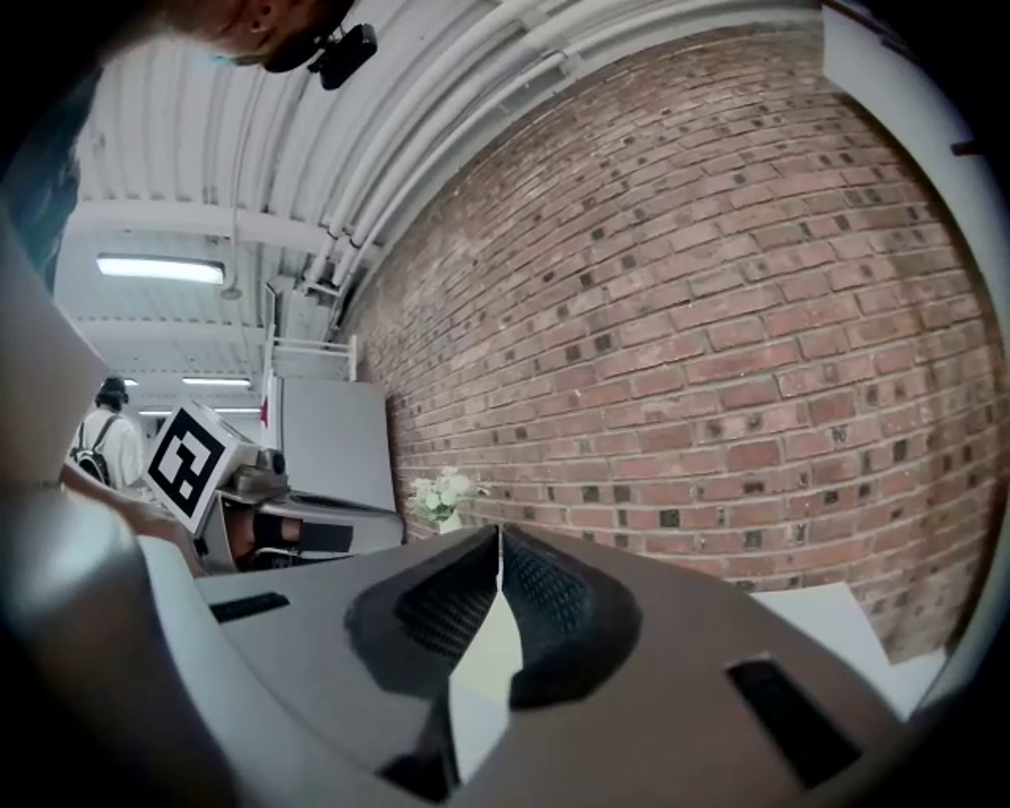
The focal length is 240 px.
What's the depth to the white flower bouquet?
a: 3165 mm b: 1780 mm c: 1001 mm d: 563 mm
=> d
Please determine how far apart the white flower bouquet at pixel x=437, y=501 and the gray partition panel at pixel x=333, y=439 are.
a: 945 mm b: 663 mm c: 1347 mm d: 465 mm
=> b
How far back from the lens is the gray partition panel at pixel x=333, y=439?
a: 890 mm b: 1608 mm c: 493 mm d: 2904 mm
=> a
